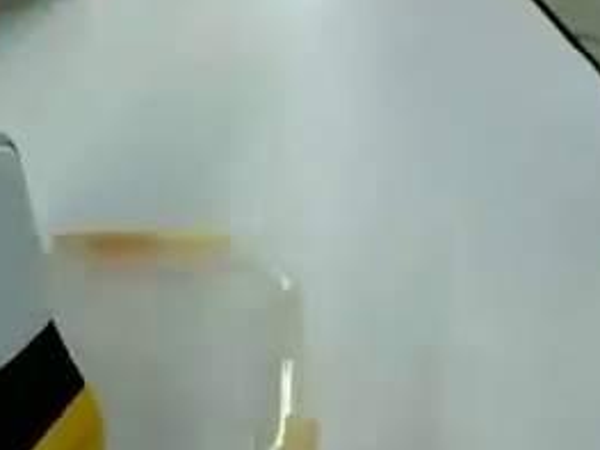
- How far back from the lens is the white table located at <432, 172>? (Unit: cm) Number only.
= 26.7
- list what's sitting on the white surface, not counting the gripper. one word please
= container
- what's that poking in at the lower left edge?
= part of the gripper
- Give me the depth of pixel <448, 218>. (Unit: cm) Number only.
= 25.0
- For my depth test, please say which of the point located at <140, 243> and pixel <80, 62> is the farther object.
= pixel <80, 62>
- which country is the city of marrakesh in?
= marrakesh is in morocco.
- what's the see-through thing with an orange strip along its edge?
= it looks like a clear plastic container.
